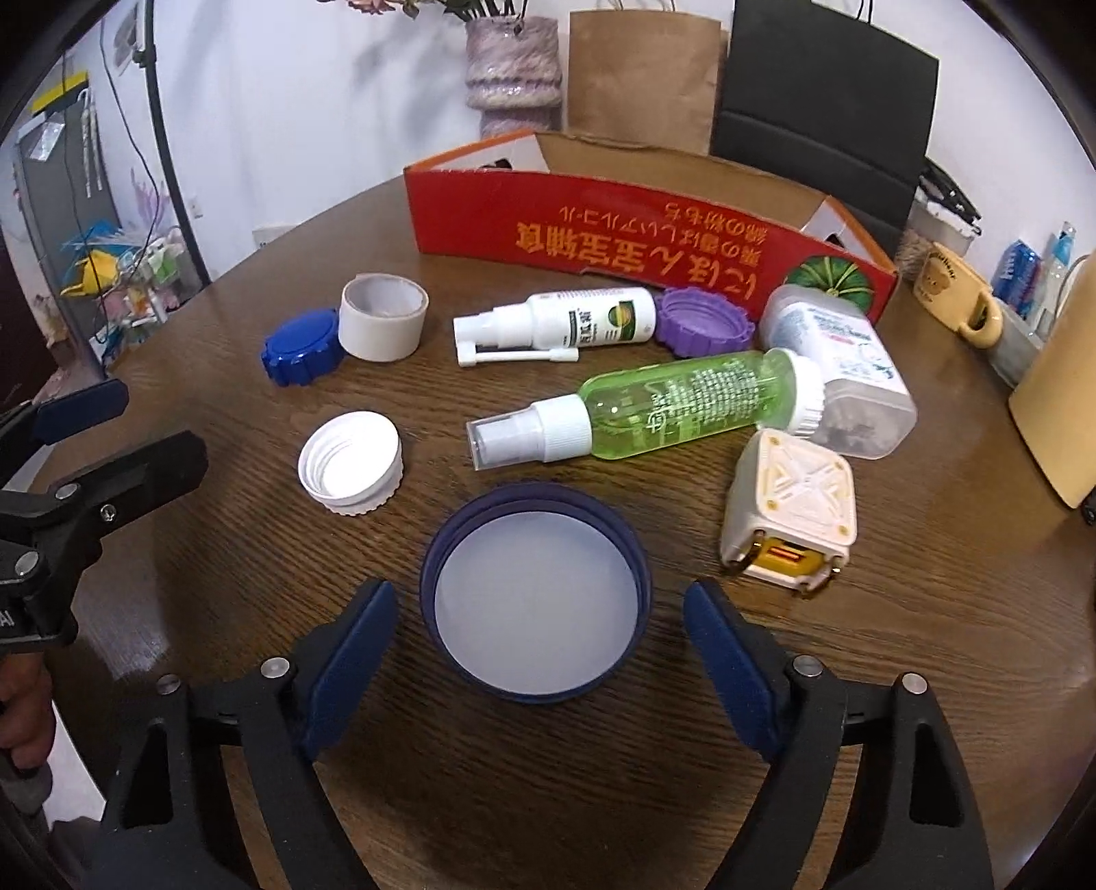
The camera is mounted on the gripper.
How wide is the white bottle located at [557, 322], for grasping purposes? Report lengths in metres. 0.033
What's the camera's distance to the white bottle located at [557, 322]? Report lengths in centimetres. 18.3
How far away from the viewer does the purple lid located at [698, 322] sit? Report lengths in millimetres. 195
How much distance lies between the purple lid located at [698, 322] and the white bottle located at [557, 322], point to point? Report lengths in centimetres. 7.4
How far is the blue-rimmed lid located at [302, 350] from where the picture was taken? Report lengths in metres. 0.182
